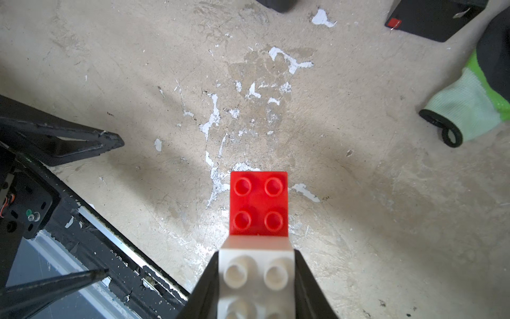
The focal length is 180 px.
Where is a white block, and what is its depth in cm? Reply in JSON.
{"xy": [255, 263], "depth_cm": 7.3}
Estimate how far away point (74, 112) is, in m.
0.28
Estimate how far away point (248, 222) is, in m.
0.09
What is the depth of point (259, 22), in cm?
24.8
